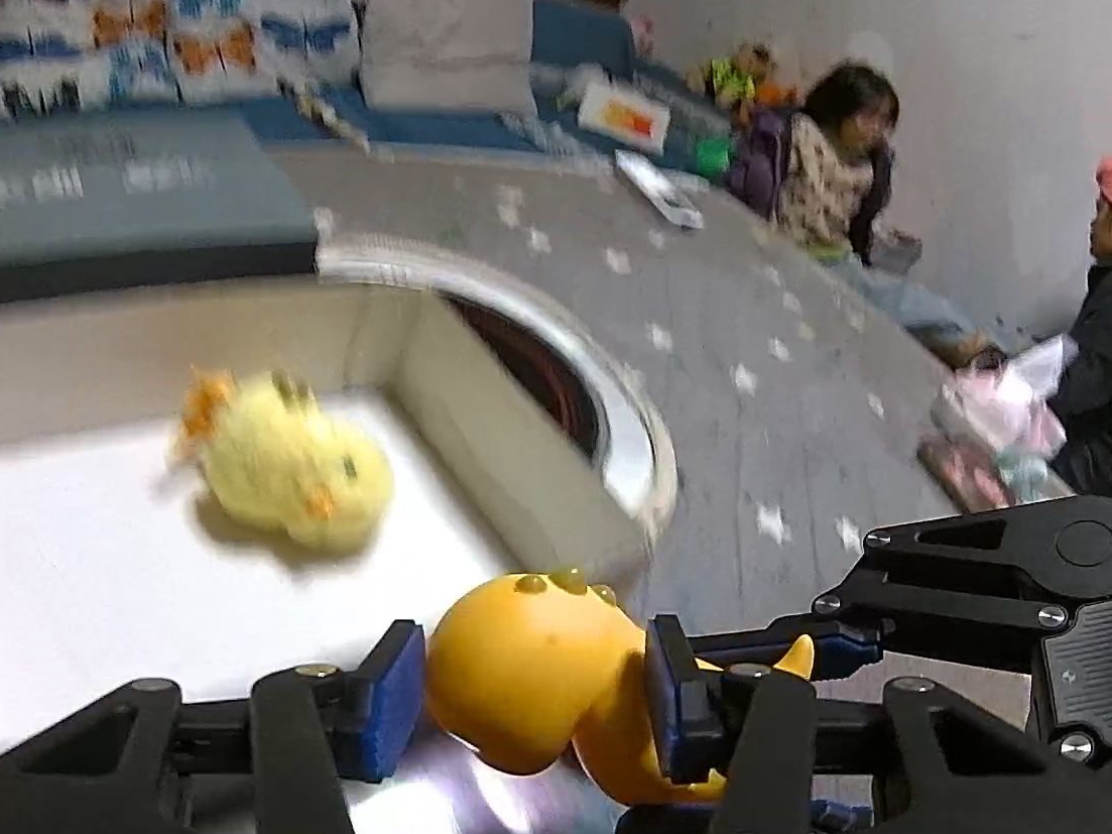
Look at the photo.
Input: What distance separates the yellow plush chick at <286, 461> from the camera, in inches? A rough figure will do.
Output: Approximately 10 in.
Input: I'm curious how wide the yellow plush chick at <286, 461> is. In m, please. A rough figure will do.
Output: roughly 0.06 m
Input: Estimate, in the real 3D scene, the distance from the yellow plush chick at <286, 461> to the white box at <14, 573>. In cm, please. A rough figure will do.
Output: The distance is about 12 cm.
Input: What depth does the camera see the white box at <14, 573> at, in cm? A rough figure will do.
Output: I'd estimate 23 cm.
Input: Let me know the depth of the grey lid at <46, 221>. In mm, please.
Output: 291 mm from the camera.
